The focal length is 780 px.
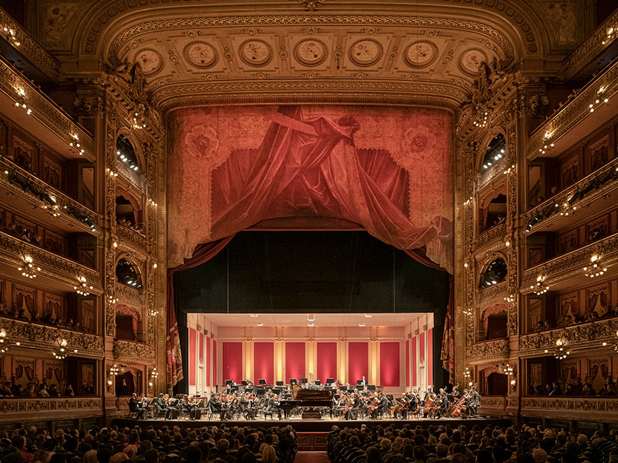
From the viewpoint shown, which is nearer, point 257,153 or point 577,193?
point 577,193

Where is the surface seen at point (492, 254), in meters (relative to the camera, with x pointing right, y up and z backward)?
(7.02, -0.90, -29.97)

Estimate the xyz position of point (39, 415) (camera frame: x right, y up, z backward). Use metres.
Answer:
(-7.70, -5.26, -22.34)

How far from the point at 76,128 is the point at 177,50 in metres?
6.23

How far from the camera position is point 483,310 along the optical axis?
3119 cm

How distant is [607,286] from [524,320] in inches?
123

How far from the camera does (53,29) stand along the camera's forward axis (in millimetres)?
27537

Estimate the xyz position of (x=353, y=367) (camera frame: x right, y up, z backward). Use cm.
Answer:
(242, -746, -4279)

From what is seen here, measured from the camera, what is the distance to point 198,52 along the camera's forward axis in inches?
1208

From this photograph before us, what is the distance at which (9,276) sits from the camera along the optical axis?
78.7 feet

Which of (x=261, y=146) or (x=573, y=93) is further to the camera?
(x=261, y=146)

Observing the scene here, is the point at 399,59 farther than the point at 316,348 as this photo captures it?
No

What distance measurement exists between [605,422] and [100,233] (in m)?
17.3

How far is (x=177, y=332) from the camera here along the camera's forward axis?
33.5 meters

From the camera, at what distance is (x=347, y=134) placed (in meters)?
33.7

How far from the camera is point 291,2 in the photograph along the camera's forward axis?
26998 mm

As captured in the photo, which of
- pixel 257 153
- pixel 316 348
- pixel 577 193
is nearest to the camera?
pixel 577 193

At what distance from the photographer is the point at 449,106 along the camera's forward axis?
113 ft

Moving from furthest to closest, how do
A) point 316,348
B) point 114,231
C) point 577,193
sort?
point 316,348 > point 114,231 > point 577,193

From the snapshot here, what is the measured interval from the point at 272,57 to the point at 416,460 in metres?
23.5

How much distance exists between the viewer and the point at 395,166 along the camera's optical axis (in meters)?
33.5

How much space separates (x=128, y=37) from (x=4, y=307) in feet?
37.0

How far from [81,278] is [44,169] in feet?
13.7
